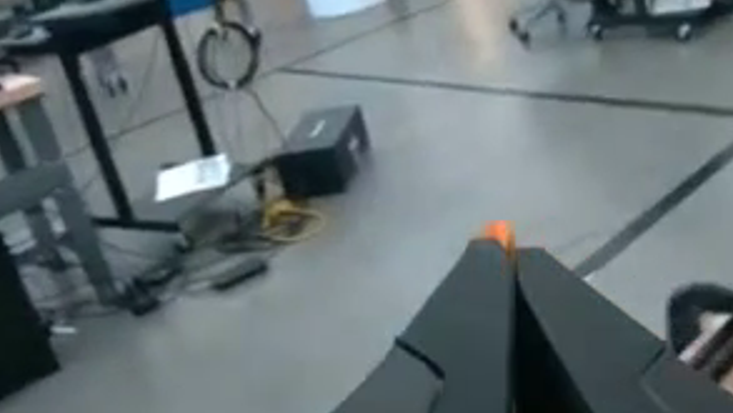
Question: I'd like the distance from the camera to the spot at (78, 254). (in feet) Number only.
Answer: 9.5

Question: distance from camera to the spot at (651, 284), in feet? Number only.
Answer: 7.2

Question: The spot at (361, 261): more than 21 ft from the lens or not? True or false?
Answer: False

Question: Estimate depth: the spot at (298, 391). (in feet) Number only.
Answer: 7.3

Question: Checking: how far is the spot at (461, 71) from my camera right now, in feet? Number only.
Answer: 14.5

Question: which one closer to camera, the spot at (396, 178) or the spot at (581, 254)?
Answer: spot at (581, 254)

